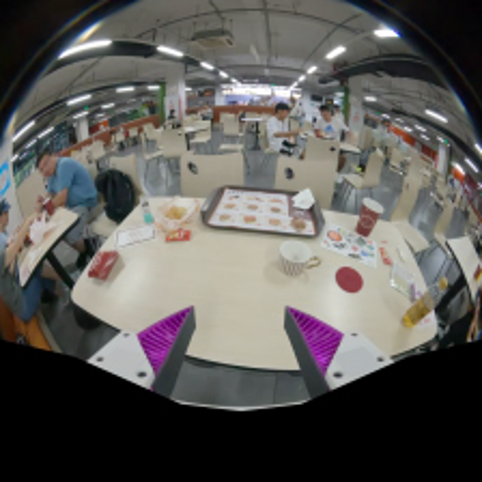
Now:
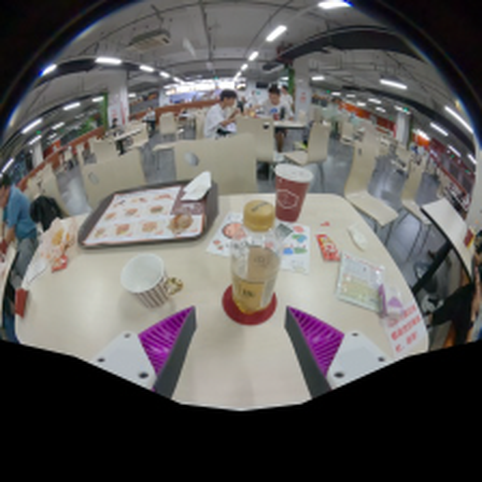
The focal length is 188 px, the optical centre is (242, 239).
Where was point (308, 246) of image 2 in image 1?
[375, 253]
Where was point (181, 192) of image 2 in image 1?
[291, 200]
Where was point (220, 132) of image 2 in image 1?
[286, 144]
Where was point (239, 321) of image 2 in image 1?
[346, 288]
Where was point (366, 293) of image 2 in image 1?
[405, 286]
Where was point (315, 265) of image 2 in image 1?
[379, 265]
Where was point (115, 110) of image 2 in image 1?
[172, 102]
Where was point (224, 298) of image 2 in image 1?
[336, 274]
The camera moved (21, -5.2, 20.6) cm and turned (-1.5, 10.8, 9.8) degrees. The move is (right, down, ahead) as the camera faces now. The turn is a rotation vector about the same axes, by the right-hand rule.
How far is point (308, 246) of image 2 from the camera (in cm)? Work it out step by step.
Match in image 1: (375, 253)
Lens distortion: too large to triangulate
Depth: about 40.0 cm
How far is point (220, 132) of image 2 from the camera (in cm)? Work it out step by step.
Match in image 1: (286, 144)
Lens distortion: too large to triangulate
Depth: about 213.6 cm
